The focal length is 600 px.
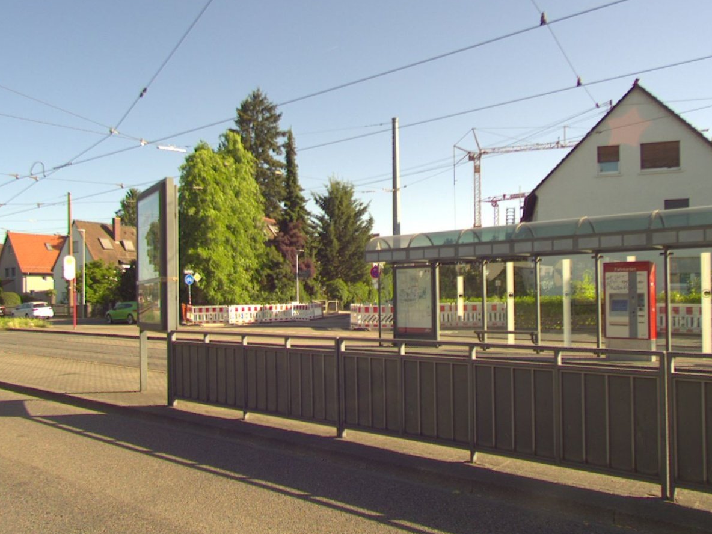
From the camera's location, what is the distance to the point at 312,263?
50.1 m

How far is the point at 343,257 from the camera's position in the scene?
58.3 metres

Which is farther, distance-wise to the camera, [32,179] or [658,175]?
[658,175]

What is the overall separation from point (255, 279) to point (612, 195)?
75.9 ft

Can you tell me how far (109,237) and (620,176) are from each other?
178 feet

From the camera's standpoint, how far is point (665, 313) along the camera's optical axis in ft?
41.3

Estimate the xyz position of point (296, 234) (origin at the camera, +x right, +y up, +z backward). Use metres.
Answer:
(-4.47, 2.32, -44.83)

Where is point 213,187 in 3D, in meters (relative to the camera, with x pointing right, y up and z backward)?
(-9.19, 4.99, -38.38)

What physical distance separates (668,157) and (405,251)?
2086cm

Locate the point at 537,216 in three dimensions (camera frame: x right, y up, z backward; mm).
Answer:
(9997, 2729, -33728)

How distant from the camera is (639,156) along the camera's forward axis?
3013cm

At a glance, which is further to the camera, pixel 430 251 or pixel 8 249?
pixel 8 249

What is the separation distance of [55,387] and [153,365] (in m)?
3.59

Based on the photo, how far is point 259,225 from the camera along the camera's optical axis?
140 feet

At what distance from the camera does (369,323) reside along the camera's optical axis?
29.0 meters

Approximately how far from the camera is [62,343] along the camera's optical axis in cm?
2136

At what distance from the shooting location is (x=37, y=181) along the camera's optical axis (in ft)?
60.5

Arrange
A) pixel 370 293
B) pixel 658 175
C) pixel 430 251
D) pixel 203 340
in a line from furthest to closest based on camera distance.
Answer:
pixel 370 293
pixel 658 175
pixel 430 251
pixel 203 340

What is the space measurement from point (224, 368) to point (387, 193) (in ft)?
80.3

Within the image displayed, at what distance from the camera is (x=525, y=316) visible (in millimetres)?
25001

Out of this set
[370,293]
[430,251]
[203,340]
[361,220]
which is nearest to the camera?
[203,340]

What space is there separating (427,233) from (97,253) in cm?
5629

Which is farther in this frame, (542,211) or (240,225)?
(240,225)
